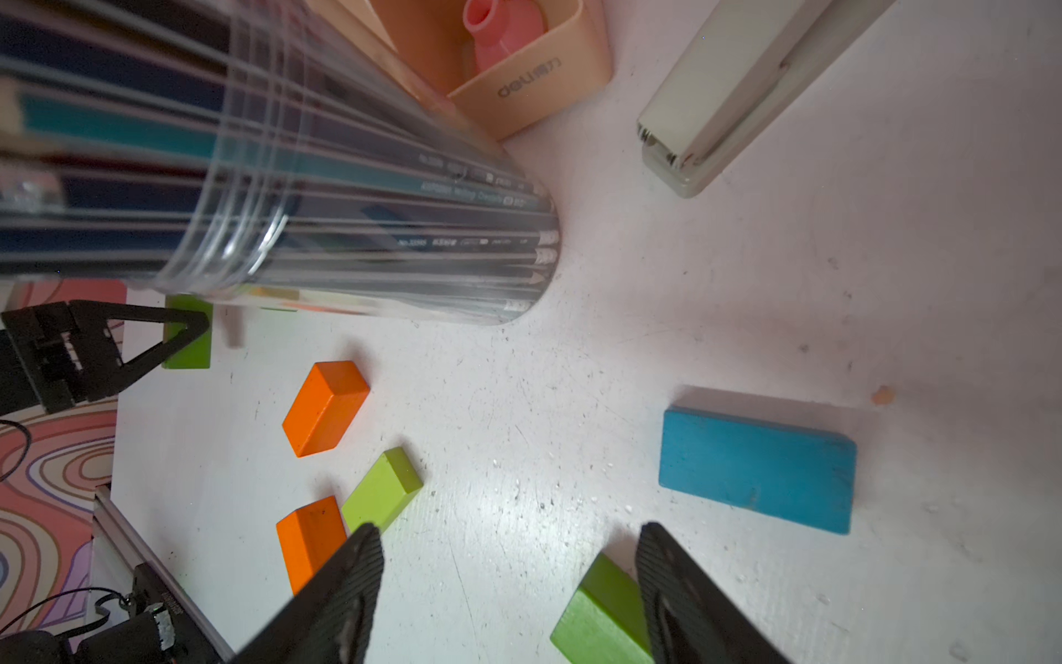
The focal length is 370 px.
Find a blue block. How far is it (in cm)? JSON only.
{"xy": [772, 468], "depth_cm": 13.5}
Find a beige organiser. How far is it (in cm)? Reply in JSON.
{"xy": [558, 70], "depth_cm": 16.6}
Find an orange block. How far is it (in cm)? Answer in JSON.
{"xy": [333, 393], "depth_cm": 24.3}
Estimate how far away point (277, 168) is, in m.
0.081
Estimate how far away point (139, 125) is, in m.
0.062
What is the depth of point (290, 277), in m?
0.101
